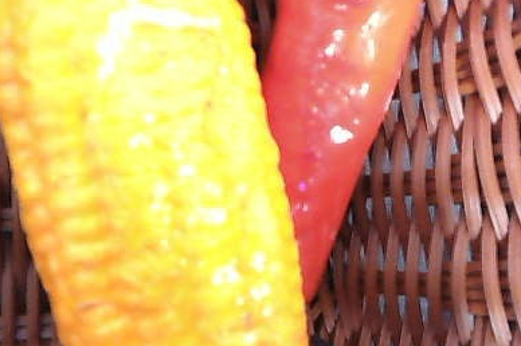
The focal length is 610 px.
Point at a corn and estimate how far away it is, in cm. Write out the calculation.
Location: (161, 235)
Endpoints: (33, 259), (286, 197)
Size in pixels = sqrt((286 - 33)**2 + (259 - 197)**2) = 260 px
Real size ~ 4.0 cm
Depth = focal length * real size / size in pixels = 610 * 4.0 / 260 = 9.4 cm
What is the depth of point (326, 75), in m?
0.123
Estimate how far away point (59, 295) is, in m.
0.091
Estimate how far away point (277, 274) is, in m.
0.092
